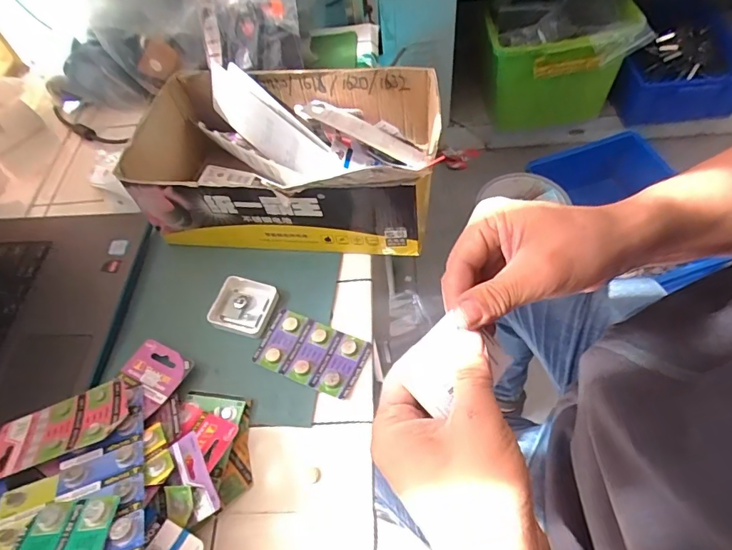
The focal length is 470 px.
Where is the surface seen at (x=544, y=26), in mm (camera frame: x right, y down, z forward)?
(450, -624, 1174)

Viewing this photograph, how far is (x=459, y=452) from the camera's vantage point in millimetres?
211

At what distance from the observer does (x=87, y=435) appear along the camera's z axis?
31.1 cm

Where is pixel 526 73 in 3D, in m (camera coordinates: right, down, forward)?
(0.398, -0.499, 1.159)

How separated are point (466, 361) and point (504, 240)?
0.075 meters

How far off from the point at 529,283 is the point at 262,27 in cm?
41.5

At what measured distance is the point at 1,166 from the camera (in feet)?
1.812

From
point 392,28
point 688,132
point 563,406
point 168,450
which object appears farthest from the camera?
point 688,132

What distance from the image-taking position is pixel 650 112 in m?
1.266

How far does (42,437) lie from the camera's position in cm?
31.6

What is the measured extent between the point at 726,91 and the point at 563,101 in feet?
1.379

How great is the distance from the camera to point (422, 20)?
3.728 feet

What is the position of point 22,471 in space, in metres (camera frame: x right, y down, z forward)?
(-0.219, 0.125, 0.298)

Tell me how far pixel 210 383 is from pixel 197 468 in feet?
0.258

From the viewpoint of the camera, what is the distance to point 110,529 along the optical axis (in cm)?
25.9

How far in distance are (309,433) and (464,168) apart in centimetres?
124.6

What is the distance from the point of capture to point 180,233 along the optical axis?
421 mm

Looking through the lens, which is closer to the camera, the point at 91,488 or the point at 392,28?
the point at 91,488

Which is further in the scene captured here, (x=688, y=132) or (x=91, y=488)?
(x=688, y=132)

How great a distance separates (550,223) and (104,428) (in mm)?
313

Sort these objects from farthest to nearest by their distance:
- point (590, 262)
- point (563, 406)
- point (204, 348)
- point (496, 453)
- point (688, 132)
1. point (688, 132)
2. point (563, 406)
3. point (204, 348)
4. point (590, 262)
5. point (496, 453)

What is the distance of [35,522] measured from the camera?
0.264m
